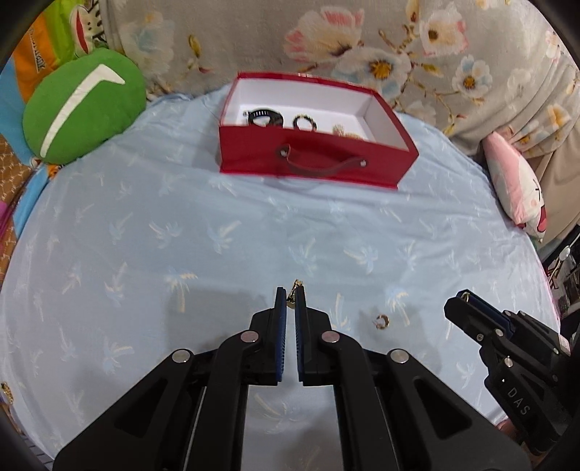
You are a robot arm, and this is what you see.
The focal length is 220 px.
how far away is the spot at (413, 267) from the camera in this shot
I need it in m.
0.289 metres
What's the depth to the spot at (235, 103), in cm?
39.9 centimetres
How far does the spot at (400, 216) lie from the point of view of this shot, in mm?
348 millimetres
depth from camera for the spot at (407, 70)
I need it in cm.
42.2 centimetres
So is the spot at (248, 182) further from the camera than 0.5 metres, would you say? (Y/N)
N
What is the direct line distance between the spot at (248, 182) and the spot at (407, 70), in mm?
542 millimetres
